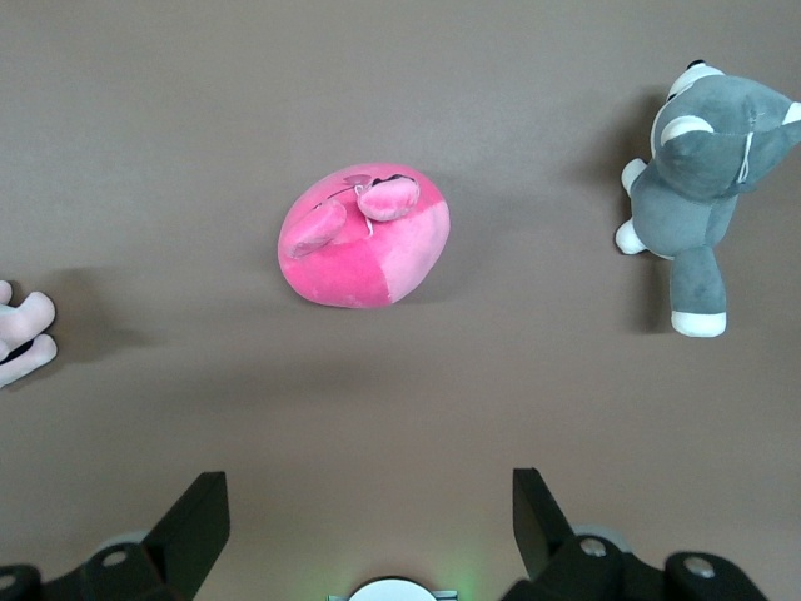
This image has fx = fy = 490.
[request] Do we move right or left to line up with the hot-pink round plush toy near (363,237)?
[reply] Left
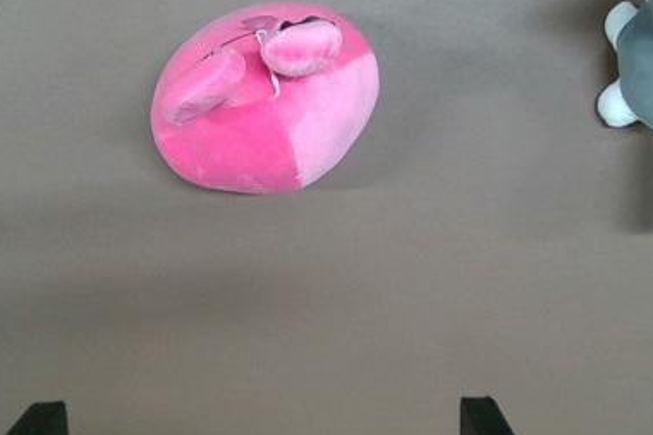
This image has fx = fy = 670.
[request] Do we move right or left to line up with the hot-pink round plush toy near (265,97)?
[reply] Left
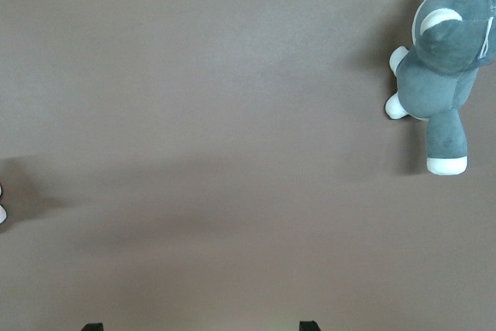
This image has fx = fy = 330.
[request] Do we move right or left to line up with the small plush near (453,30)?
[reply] Right
